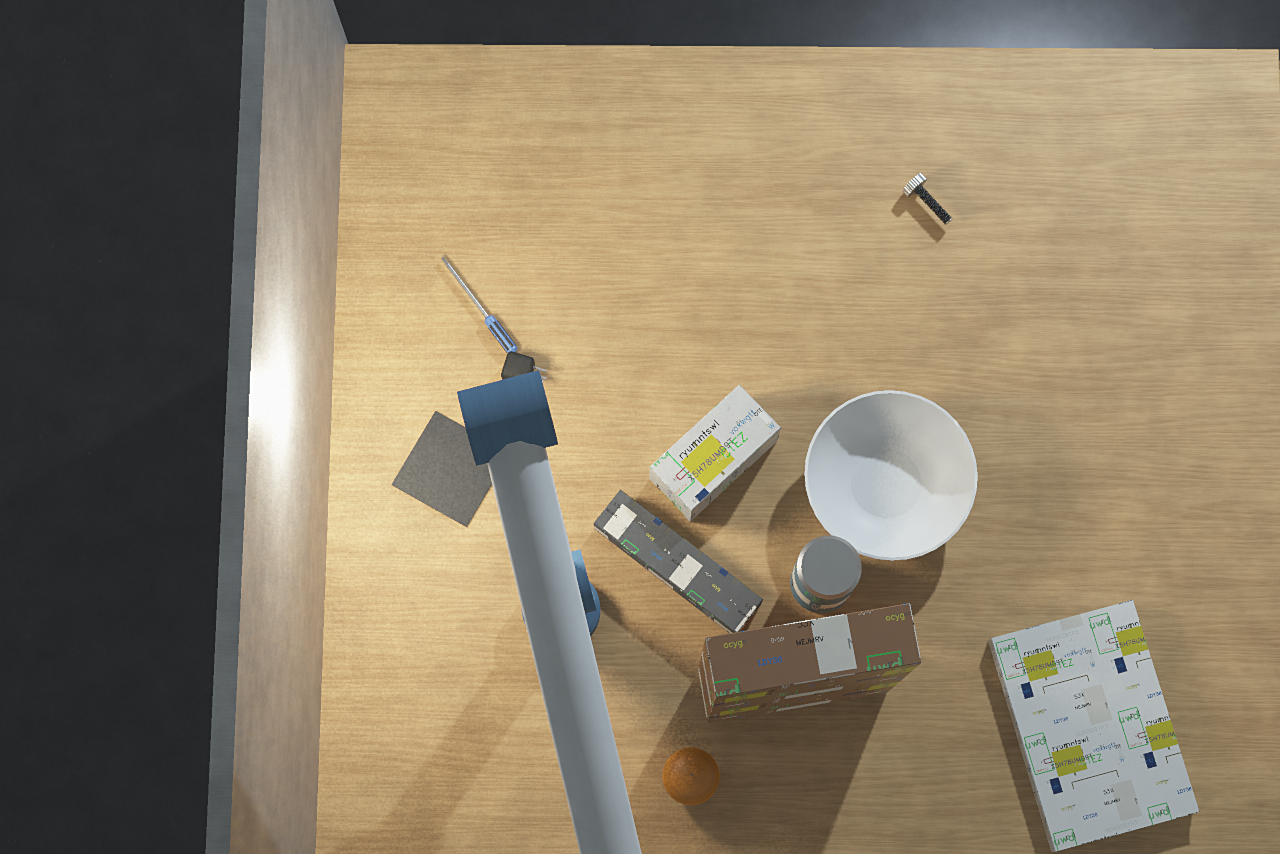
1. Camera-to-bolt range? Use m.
2.50 m
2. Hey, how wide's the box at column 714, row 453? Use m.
0.07 m
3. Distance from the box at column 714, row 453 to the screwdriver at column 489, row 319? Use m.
0.30 m
